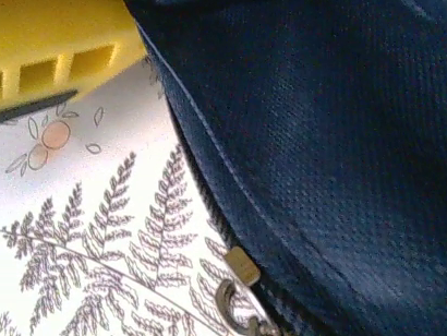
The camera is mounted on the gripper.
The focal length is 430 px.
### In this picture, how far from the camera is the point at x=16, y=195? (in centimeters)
14.9 cm

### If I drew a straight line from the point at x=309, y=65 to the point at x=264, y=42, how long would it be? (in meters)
0.014 m

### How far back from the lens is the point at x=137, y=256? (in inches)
4.7 in

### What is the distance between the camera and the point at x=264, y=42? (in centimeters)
10.8 cm

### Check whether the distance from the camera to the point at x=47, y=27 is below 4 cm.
nope

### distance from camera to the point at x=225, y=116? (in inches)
4.0 in

